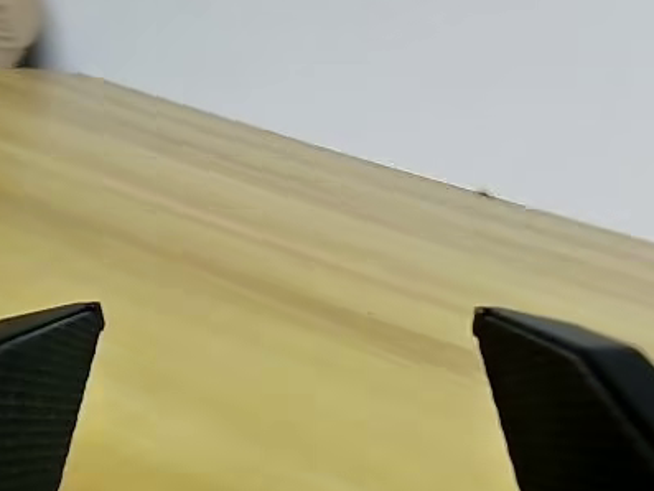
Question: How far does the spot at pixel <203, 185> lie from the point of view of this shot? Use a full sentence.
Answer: From where the picture was taken, the spot at pixel <203, 185> is about 42.1 cm away.

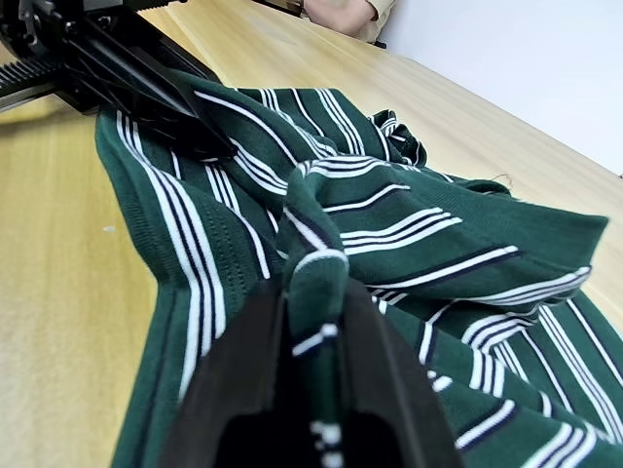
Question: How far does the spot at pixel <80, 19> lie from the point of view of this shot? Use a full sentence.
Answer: From where the picture was taken, the spot at pixel <80, 19> is about 13.9 cm away.

